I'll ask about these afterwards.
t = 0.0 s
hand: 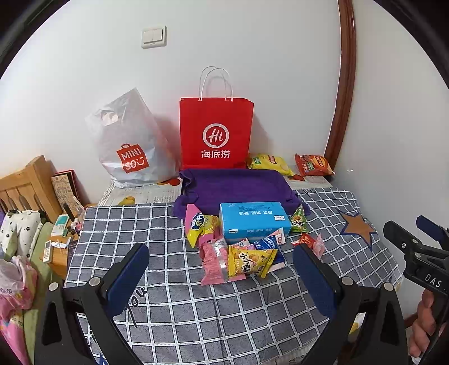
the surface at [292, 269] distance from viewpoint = 0.315 metres.
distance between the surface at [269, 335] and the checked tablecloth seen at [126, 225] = 0.411 metres.
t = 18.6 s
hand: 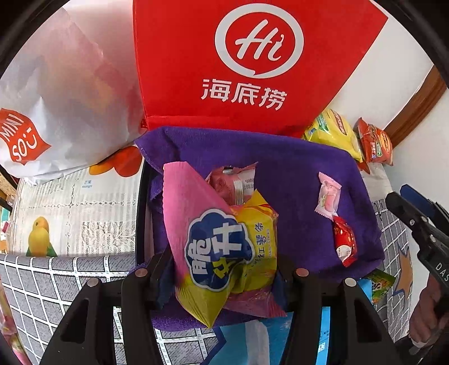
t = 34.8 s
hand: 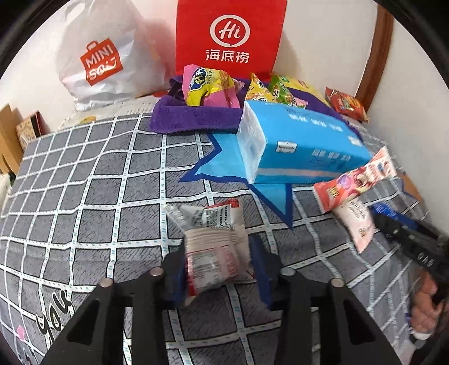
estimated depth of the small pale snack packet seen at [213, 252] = 0.097 metres.
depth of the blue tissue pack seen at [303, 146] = 0.133 metres.
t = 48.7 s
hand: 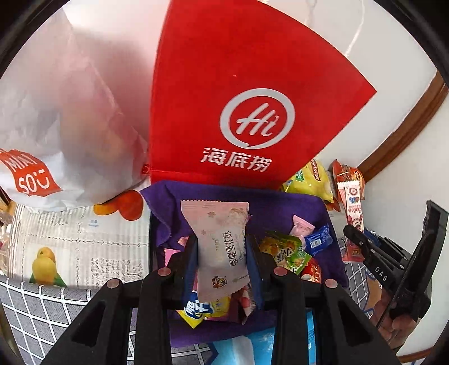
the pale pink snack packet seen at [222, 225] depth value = 0.122 metres.
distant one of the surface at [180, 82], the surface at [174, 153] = The surface at [174, 153].
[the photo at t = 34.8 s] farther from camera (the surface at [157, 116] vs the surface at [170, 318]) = The surface at [157, 116].
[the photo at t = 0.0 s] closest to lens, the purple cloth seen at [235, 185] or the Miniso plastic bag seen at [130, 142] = The Miniso plastic bag.
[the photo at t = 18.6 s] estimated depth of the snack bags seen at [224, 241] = 0.079 metres.
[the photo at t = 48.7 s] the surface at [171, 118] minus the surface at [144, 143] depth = -0.092 metres.
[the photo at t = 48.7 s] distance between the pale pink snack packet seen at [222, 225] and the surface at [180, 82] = 0.122 metres.
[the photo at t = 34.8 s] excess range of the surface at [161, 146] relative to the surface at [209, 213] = 0.074 metres.
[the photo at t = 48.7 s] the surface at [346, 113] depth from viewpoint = 0.151 metres.
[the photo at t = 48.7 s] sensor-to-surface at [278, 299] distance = 0.063 metres.
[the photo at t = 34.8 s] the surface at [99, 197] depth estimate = 0.138 metres.
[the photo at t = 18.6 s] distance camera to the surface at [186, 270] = 0.082 metres.
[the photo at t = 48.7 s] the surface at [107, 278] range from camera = 0.167 metres.
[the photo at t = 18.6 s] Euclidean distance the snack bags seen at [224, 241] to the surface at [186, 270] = 0.026 metres.
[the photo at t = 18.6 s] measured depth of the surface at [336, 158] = 0.244 metres.
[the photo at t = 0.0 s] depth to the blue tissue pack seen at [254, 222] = 0.362 metres.
